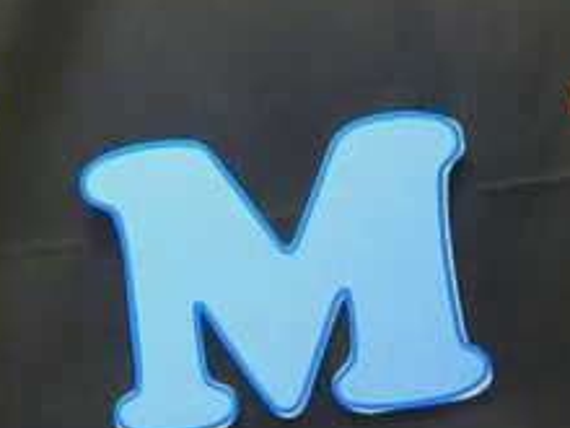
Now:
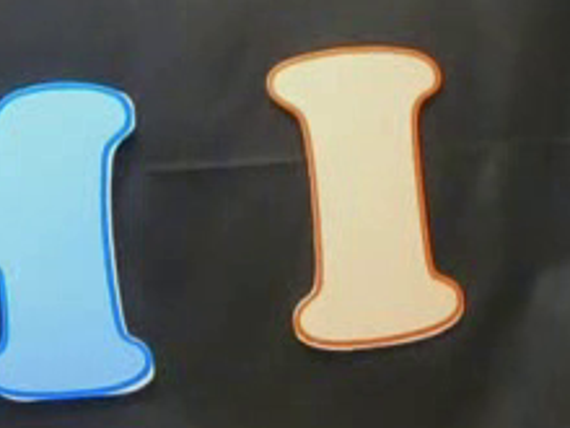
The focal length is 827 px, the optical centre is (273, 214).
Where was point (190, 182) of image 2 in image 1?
[514, 198]
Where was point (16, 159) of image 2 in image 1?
[357, 187]
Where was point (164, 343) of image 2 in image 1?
[500, 349]
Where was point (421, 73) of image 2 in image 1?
out of view
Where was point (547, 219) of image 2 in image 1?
out of view
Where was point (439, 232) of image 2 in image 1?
out of view
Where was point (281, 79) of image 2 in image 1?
out of view
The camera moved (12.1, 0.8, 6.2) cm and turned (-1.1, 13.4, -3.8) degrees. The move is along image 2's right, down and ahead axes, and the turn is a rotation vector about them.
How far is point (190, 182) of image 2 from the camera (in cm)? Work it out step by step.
Same point in image 1: (514, 198)
Lens distortion: too large to triangulate
Depth by eye ≈ 70.4 cm
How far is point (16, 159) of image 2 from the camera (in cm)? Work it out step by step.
Same point in image 1: (357, 187)
Lens distortion: too large to triangulate
Depth by eye ≈ 66.8 cm
